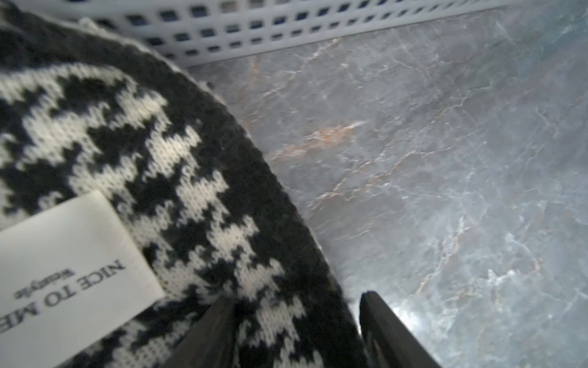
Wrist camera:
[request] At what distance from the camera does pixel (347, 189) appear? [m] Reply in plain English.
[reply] Relative to the camera, pixel (347, 189) sits at a depth of 0.124 m.
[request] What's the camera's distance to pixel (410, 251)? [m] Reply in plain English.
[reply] The depth of pixel (410, 251) is 0.123 m.
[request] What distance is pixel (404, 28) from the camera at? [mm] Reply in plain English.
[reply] Pixel (404, 28) is at a depth of 144 mm.
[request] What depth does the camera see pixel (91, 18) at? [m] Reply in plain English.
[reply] Pixel (91, 18) sits 0.073 m from the camera.
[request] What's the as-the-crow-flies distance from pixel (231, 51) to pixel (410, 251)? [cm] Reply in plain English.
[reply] The estimated distance from pixel (410, 251) to pixel (231, 51) is 14.5 cm.
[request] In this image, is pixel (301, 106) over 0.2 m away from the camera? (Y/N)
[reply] N
